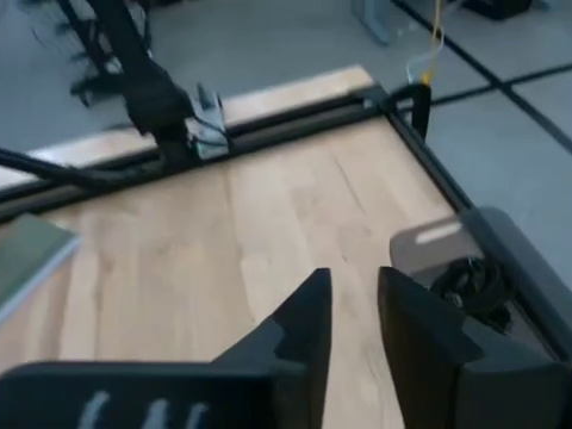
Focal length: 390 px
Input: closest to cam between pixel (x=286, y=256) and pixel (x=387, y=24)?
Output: Pixel (x=286, y=256)
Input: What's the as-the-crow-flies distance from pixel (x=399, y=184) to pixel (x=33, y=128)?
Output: 2.63 m
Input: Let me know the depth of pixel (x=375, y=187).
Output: 0.57 m
